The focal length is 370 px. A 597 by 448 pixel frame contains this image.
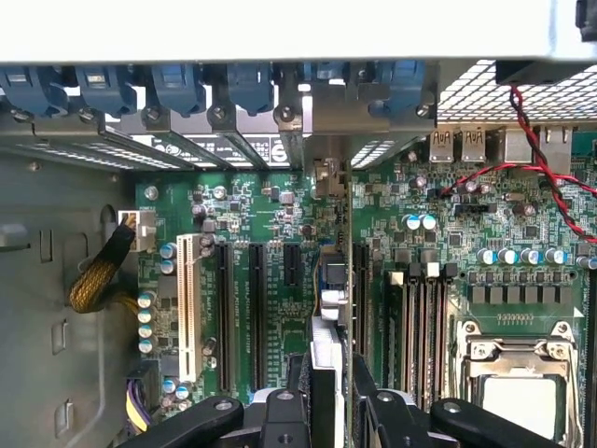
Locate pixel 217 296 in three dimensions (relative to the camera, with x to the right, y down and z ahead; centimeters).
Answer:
(-4.8, 4.1, 22.0)

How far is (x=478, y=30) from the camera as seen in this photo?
67 millimetres

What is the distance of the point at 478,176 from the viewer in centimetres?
21.6

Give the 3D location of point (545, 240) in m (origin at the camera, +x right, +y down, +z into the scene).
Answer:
(0.149, 0.007, 0.219)

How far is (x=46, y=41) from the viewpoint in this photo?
6.9 cm

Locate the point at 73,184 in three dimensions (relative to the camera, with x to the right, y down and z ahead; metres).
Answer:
(-0.108, -0.021, 0.176)

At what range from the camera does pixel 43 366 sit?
0.511 ft

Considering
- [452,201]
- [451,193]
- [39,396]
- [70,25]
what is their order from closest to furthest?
[70,25] → [39,396] → [451,193] → [452,201]

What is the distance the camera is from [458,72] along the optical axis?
4.54 inches

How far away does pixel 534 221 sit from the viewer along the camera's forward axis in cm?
21.9

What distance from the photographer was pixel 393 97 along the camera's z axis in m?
0.100

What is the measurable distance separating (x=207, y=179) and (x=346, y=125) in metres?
0.132

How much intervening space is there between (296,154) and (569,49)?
10.6cm

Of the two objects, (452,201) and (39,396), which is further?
(452,201)

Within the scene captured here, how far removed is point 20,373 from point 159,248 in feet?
0.312

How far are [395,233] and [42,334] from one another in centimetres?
18.5

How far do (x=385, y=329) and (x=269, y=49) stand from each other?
19.1 cm

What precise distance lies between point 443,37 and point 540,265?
0.662ft

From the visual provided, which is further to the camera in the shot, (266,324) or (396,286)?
(266,324)

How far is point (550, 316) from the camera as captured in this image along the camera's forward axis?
0.221 m

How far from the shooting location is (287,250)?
0.702 feet

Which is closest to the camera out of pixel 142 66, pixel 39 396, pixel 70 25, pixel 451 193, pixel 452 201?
pixel 70 25

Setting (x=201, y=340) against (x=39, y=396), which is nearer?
(x=39, y=396)
